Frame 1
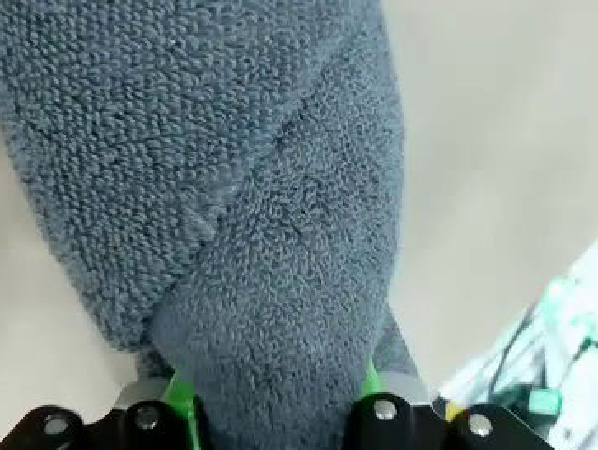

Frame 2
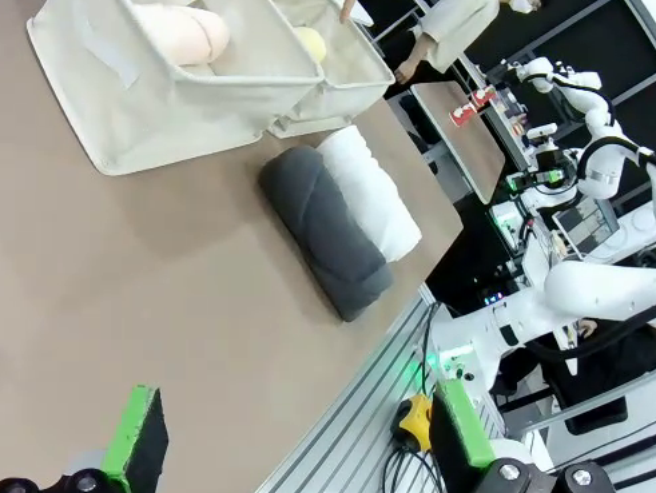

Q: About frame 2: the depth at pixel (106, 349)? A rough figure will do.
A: 14 inches.
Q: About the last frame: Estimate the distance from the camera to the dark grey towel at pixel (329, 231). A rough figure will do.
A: 22 inches.
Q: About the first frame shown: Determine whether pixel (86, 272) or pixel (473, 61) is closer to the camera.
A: Pixel (86, 272).
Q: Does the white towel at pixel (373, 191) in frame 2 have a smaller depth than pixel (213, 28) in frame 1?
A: No.
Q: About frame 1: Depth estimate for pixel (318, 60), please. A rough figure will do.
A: 4 inches.
